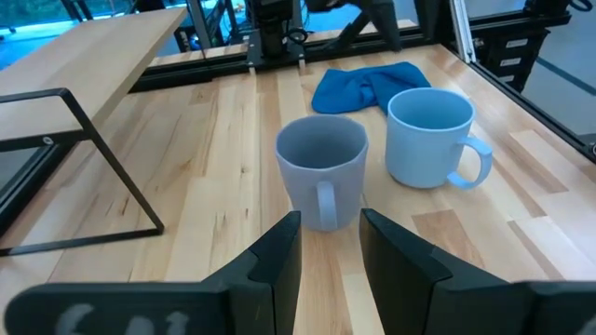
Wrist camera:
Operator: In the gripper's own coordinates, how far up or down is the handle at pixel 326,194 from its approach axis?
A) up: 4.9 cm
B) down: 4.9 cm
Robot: B
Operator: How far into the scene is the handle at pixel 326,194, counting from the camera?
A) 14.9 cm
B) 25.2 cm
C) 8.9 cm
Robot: B
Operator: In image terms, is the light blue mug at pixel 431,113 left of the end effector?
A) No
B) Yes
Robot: A
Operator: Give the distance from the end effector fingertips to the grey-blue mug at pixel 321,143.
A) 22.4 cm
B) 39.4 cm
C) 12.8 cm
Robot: A
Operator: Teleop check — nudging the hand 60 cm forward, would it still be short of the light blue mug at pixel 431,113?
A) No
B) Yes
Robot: A
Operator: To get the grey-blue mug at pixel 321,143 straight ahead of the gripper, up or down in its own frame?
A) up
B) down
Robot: B
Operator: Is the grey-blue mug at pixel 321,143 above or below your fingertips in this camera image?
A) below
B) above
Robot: B
